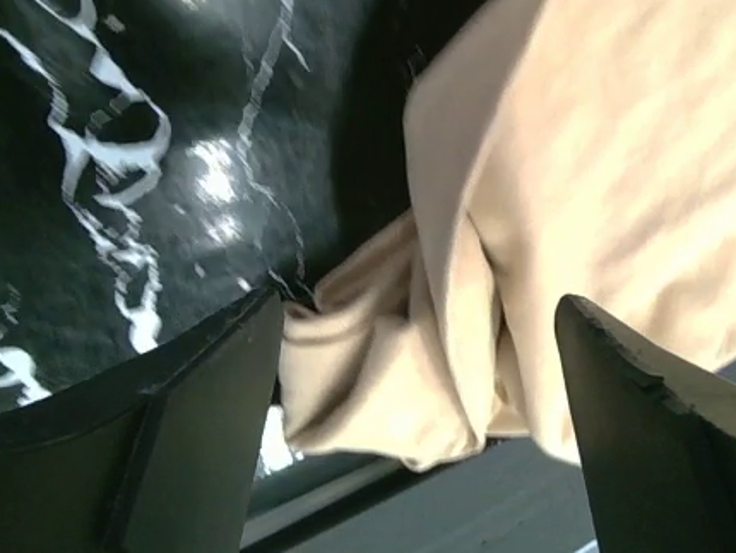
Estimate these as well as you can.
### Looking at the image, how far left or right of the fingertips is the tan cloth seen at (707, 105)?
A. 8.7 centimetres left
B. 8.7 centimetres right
B.

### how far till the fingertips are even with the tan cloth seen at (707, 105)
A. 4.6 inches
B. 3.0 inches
B.

